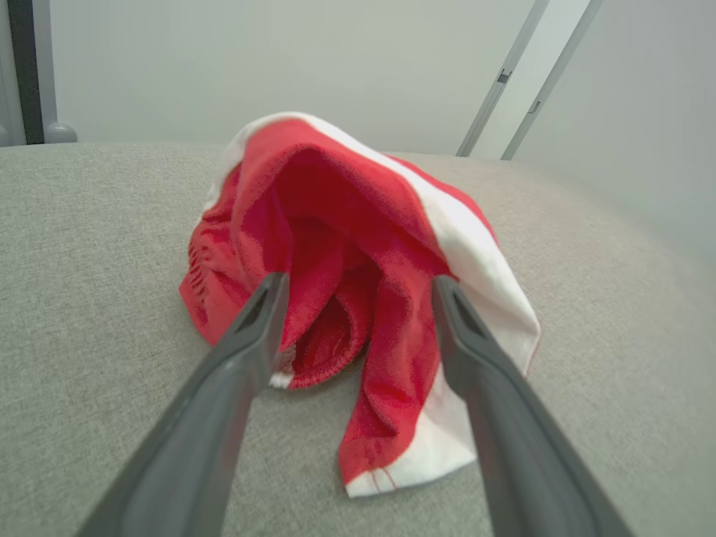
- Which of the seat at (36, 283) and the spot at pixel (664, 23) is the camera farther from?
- the spot at pixel (664, 23)
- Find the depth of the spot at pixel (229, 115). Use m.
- 0.645 m
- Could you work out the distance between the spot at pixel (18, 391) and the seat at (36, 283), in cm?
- 6.3 cm
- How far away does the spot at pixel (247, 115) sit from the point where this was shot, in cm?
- 66.2 cm
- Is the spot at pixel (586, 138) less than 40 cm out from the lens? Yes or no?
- no
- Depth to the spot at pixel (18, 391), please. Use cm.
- 13.6 cm
